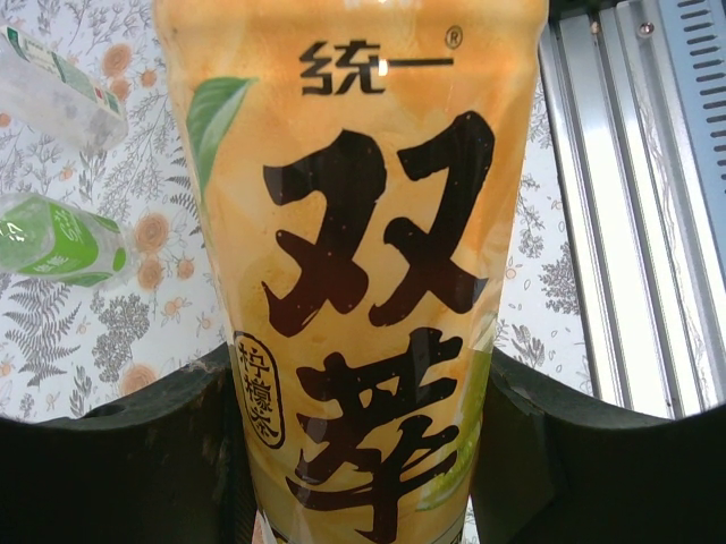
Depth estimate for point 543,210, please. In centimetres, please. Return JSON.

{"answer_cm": 33.9}

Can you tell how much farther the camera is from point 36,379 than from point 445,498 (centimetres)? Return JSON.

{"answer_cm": 34.7}

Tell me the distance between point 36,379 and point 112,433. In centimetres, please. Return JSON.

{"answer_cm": 48.9}

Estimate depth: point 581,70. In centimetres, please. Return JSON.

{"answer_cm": 35.1}

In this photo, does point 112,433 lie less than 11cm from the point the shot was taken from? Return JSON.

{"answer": true}

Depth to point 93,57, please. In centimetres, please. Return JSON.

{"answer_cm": 50.0}

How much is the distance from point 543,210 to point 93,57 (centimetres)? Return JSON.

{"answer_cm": 51.2}

